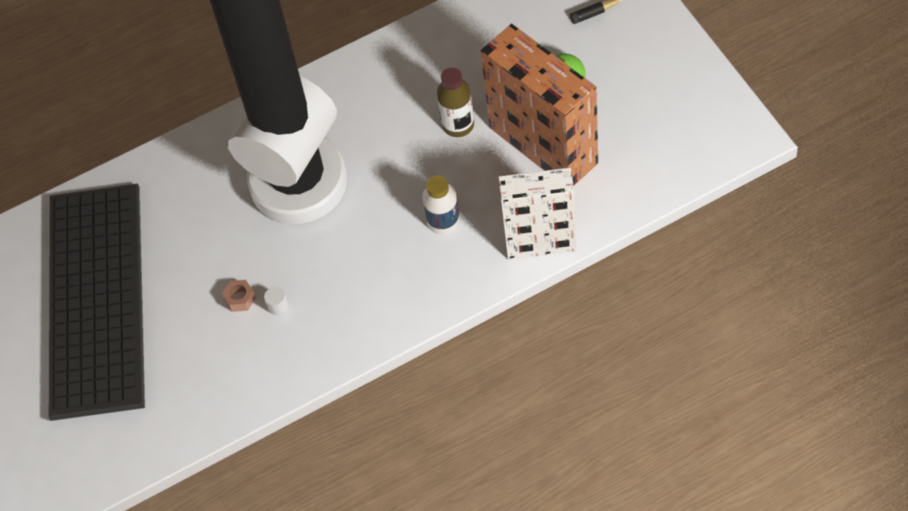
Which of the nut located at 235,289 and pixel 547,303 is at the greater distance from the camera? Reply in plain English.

As for the nut located at 235,289 and pixel 547,303, the farther away is pixel 547,303.

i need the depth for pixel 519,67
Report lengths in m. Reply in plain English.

The camera sees pixel 519,67 at a depth of 2.42 metres.

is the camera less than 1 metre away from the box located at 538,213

No.

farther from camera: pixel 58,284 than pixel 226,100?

No.

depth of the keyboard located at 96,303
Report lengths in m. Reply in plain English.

The z-distance from the camera to the keyboard located at 96,303 is 2.50 metres.

